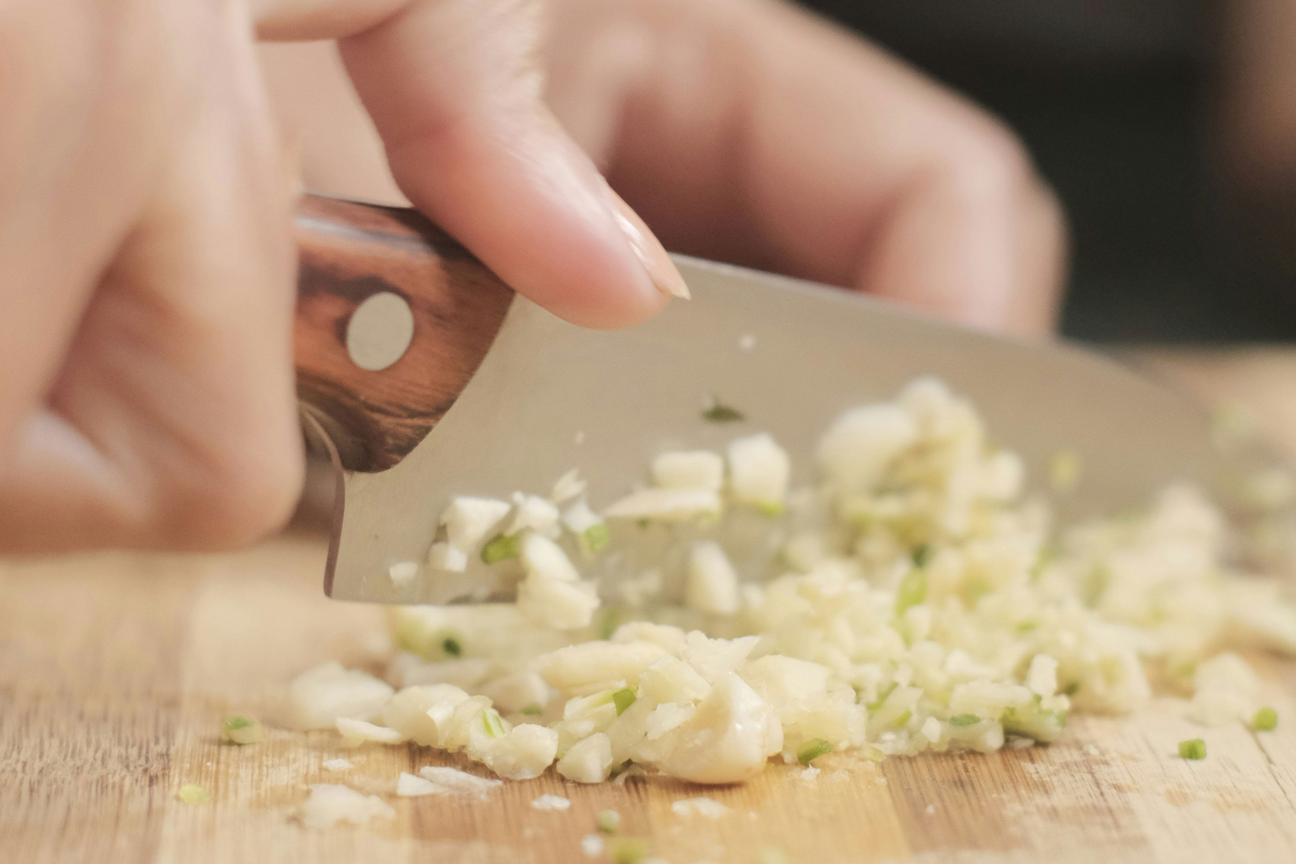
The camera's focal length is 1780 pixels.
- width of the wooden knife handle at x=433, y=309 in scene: 3 cm
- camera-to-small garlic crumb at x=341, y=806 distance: 23 cm
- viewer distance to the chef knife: 27 cm
